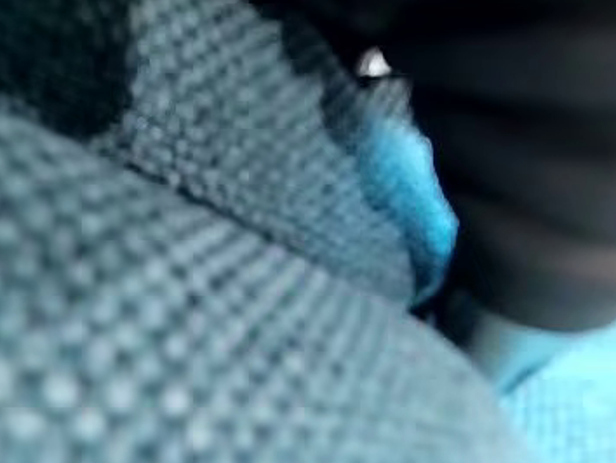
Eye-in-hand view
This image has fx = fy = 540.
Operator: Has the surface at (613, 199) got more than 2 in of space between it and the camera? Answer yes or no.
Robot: Yes
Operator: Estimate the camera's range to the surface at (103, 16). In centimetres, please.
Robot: Approximately 7.2 cm.
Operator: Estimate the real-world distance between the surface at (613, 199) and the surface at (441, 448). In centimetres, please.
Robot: I get 3.6 cm.
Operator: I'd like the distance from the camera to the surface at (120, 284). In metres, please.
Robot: It's about 0.050 m away.
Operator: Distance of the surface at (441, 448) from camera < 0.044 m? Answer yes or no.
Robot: No
